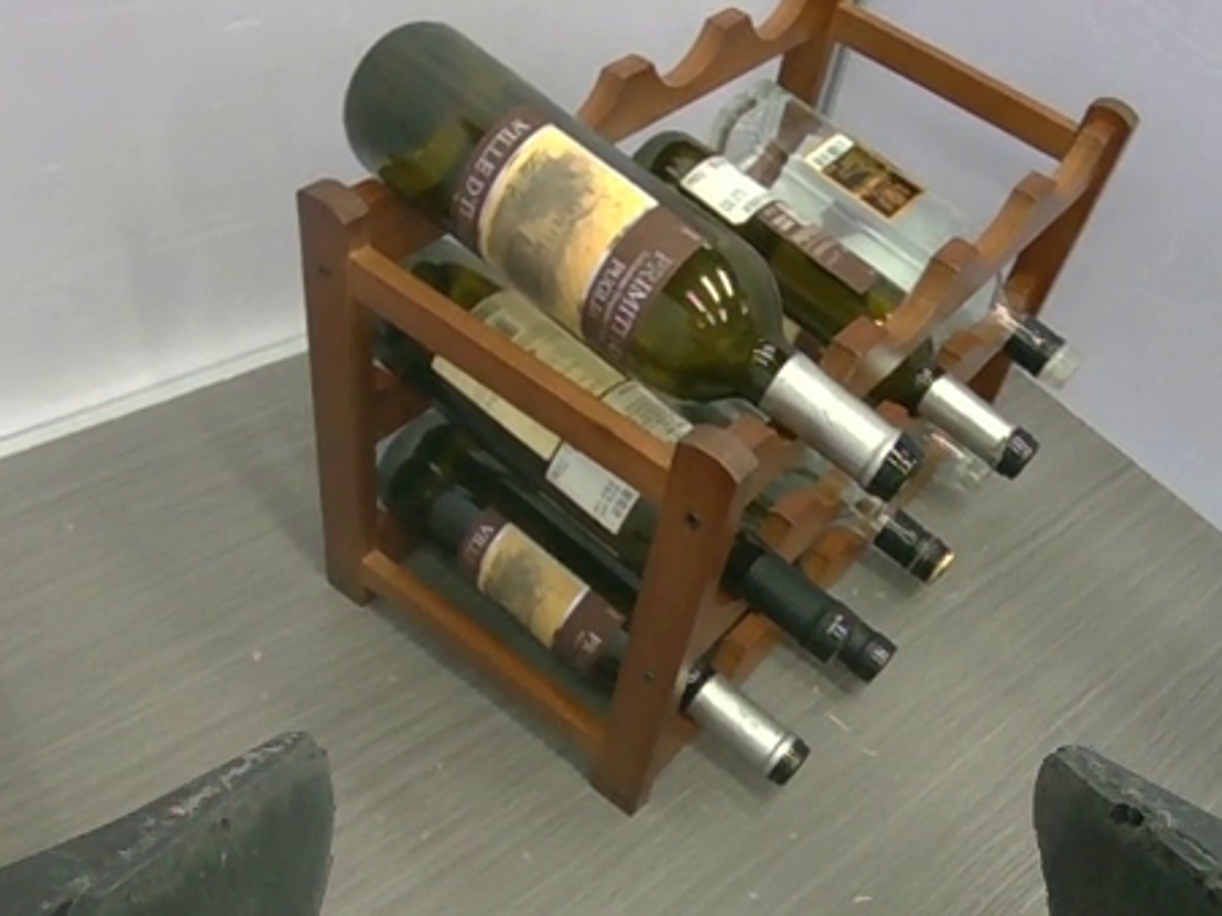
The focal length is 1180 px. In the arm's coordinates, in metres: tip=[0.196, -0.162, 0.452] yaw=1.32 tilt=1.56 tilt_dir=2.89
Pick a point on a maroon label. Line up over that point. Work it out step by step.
Maroon label: pixel (654, 242)
Going straight down, the gripper lands: below the image
Error right in the image: about 0.011 m
Error up in the image: about 0.328 m
Image right, in the arm's axes = (cos(yaw), sin(yaw)) = (cos(1.32), sin(1.32)) = (0.248, 0.969)
Image up, in the arm's axes = (-sin(yaw), cos(yaw)) = (-0.969, 0.248)
Move = error right * image right + error up * image up = 0.011 * (0.248, 0.969) + 0.328 * (-0.969, 0.248) = (-0.315, 0.092) m
Target = tip + move = (0.196, -0.162) + (-0.315, 0.092) = (-0.119, -0.070) m
Distance to move = sqrt((-0.315)^2 + 0.092^2) = 0.328 m
Lined up before moving (within 0.02 m)? 0.328 >= 0.02, so no
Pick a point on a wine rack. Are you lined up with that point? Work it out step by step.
Wine rack: pixel (703, 472)
Going straight down, the gripper lands: below the image
Error right in the image: about 0.037 m
Error up in the image: about 0.241 m
Image right, in the arm's axes = (cos(yaw), sin(yaw)) = (cos(1.32), sin(1.32)) = (0.248, 0.969)
Image up, in the arm's axes = (-sin(yaw), cos(yaw)) = (-0.969, 0.248)
Move = error right * image right + error up * image up = 0.037 * (0.248, 0.969) + 0.241 * (-0.969, 0.248) = (-0.224, 0.096) m
Target = tip + move = (0.196, -0.162) + (-0.224, 0.096) = (-0.028, -0.066) m
Distance to move = sqrt((-0.224)^2 + 0.096^2) = 0.244 m
Lined up (within 0.02 m)? 0.244 >= 0.02, so no
